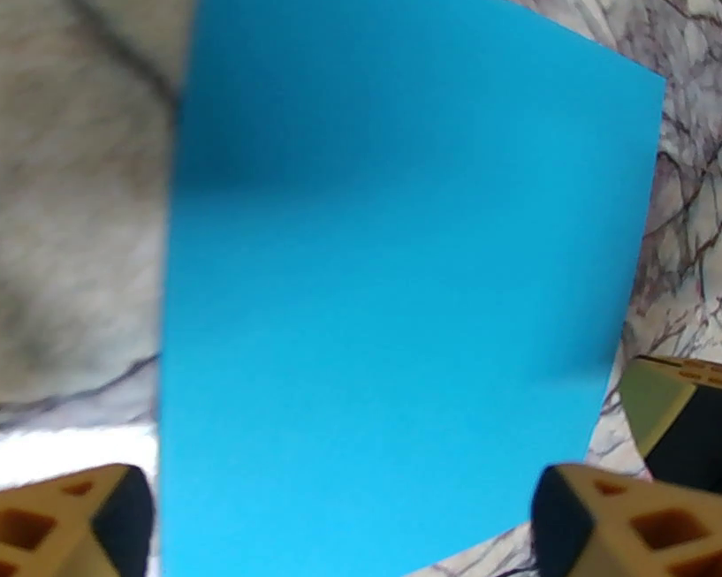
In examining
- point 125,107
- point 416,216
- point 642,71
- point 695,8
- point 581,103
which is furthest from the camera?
point 695,8

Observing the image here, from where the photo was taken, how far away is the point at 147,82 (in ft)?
0.337

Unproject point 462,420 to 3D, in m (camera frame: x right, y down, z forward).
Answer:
(0.033, 0.043, 0.187)

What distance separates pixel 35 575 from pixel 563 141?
18.3cm

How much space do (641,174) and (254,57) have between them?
172 millimetres

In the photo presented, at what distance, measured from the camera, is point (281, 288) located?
0.439 feet

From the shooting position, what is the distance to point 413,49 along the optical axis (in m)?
0.136

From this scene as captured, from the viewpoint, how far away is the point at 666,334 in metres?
0.276

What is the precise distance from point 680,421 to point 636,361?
0.115 ft

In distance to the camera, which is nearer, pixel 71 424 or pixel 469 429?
pixel 71 424

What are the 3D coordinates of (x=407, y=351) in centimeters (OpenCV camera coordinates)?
(1.3, 1.7, 16.3)

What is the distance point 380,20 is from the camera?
12.9cm

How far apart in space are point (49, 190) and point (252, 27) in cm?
5.3

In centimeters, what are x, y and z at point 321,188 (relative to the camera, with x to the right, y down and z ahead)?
(-0.9, -2.3, 13.3)

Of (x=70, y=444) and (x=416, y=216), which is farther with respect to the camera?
(x=416, y=216)

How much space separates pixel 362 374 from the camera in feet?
0.510

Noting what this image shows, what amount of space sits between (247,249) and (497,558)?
190 mm

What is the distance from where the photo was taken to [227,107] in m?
0.114

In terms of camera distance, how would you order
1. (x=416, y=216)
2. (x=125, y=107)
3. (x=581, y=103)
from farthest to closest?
(x=581, y=103), (x=416, y=216), (x=125, y=107)

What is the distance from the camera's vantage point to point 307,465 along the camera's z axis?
154 millimetres

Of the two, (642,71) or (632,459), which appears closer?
(642,71)

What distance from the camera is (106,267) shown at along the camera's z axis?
0.108m

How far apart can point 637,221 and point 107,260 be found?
0.202 m
